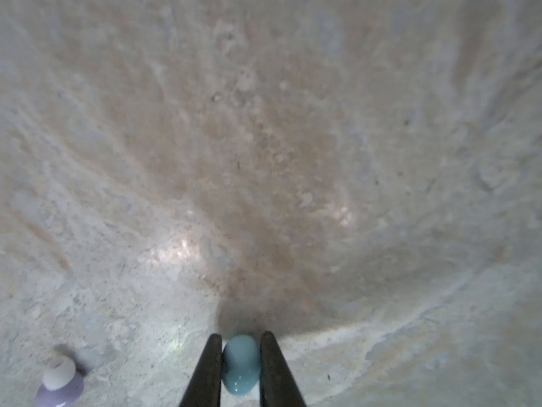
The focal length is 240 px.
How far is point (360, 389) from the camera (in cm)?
10.7
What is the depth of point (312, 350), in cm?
9.8
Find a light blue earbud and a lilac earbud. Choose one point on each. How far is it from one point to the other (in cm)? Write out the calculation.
Light blue earbud: at (240, 364), depth ≈ 7.8 cm
Lilac earbud: at (60, 385), depth ≈ 10.9 cm
Gap in the image plane ≈ 8.7 cm
Depth gap = 10.9 - 7.8 = 3.1 cm
Total distance = √(gap in the image plane² + depth gap²) = √(8.7² + 3.1²) = 9.2 cm
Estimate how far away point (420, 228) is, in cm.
7.1
